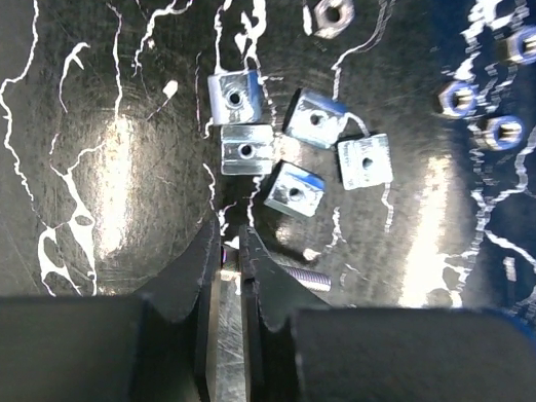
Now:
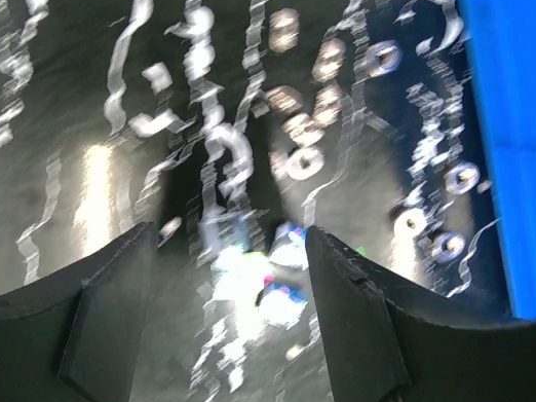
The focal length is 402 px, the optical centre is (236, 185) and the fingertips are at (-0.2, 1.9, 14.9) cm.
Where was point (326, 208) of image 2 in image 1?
[355, 77]
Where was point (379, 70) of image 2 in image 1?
out of view
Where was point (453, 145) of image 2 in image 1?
[518, 6]
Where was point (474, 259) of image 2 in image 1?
[533, 156]
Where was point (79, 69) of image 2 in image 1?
out of view
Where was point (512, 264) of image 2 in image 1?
out of view
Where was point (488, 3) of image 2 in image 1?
out of view
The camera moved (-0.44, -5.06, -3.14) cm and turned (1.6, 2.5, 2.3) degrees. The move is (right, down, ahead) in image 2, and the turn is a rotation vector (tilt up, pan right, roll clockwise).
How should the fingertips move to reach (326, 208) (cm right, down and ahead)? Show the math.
In image 1: (355, 77)
Lens distortion: small
Without the rotation = (355, 77) rotated by (-1.6, -2.5, -2.3) degrees = (331, 86)
Disparity in y = 86 - 208 = -122 px
Pixels from centre = 86 - 185 = -99 px
Depth = (focal length · move down - pixels from centre · move ahead) / disparity = (402 · (-5.06) - (-99) · (-3.14)) / (-122) = (-2034.12 - 310.86) / (-122) = -2344.98 / (-122) = 19.2 cm
Right of the camera = (x - centre x) · depth / focal length = (326 - 236) · 19.2 / 402 = 4.3 cm
Down from the camera = (y - centre y) · depth / focal length = (208 - 185) · 19.2 / 402 = 1.1 cm
Offset = (right, down, depth) - fingertips = (4.3, 1.1, 19.2) - (-0.2, 1.9, 14.9) = (4.5, -0.8, 4.3) cm
Would the fingertips close on that exact spot? no
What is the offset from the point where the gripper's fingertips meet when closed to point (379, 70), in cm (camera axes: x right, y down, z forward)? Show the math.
In image 1: out of view, so can't triangulate
Depth ≈ 18.3 cm
Right of the camera = (x - centre x) · depth / focal length = (379 - 236) · 18.3 / 402 = 6.5 cm
Down from the camera = (y - centre y) · depth / focal length = (70 - 185) · 18.3 / 402 = -5.2 cm
Offset = (right, down, depth) - fingertips = (6.5, -5.2, 18.3) - (-0.2, 1.9, 14.9) = (6.7, -7.1, 3.4) cm
Would the fingertips close on that exact spot? no
